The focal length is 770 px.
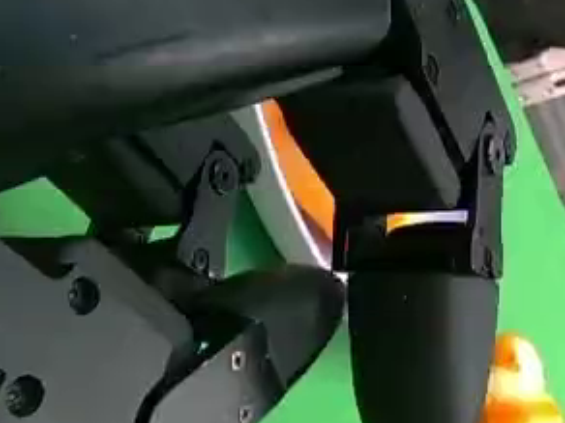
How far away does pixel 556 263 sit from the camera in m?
0.632

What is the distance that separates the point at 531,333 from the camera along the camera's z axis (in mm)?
520

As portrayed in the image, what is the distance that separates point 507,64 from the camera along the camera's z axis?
1.127 meters

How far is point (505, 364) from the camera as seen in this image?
1.236 ft

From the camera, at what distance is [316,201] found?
0.282 m

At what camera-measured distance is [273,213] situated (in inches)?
9.82
